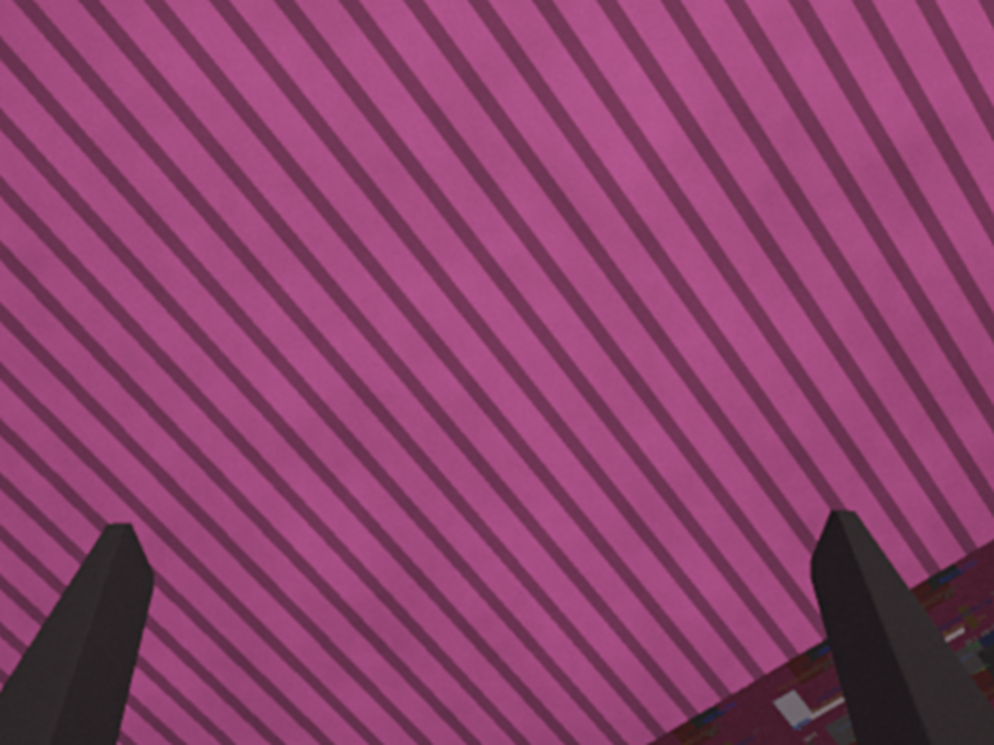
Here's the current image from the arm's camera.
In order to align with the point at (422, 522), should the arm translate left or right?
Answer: left
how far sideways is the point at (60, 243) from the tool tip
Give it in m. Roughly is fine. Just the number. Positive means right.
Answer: -0.14
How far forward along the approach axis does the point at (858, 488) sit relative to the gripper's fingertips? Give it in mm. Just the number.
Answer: 152
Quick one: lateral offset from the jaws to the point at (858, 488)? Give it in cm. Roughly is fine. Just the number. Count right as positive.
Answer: +15
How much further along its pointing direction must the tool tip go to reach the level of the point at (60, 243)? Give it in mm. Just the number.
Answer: 189
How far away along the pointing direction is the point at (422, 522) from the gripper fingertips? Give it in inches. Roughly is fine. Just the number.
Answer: 6
